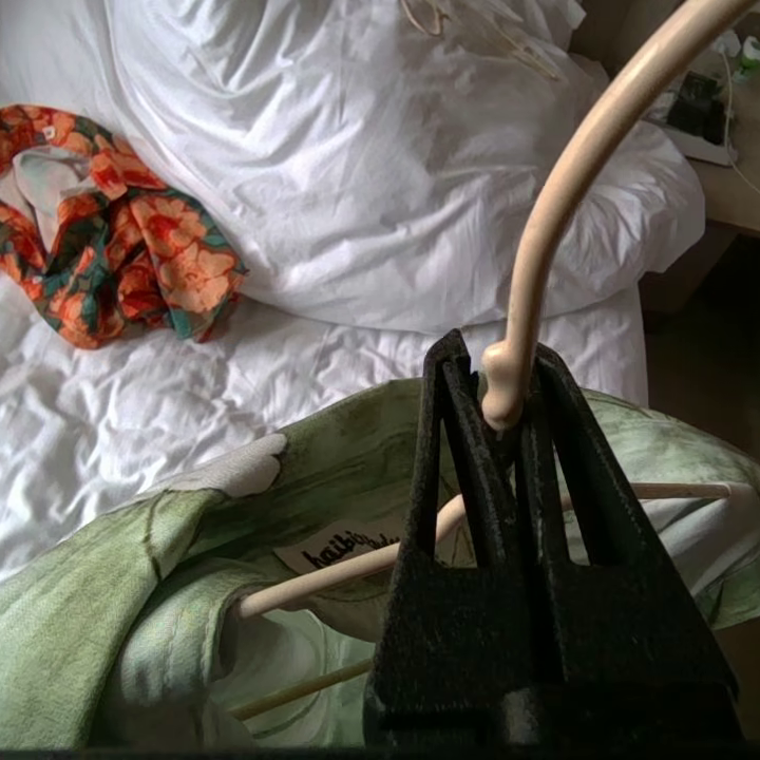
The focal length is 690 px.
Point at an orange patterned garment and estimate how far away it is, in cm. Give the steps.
Pixel: (108, 244)
Edges: (34, 304), (149, 169)
Apparent size = sqrt((149 - 34)^2 + (304 - 169)^2) = 177 px
Physical size ≈ 22.8 cm
Depth = focal length * physical size / apparent size = 690 * 22.8 / 177 = 88.9 cm
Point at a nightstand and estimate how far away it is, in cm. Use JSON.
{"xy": [741, 214], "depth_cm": 147.9}
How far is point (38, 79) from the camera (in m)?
0.970
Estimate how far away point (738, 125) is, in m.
1.672
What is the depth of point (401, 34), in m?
0.844
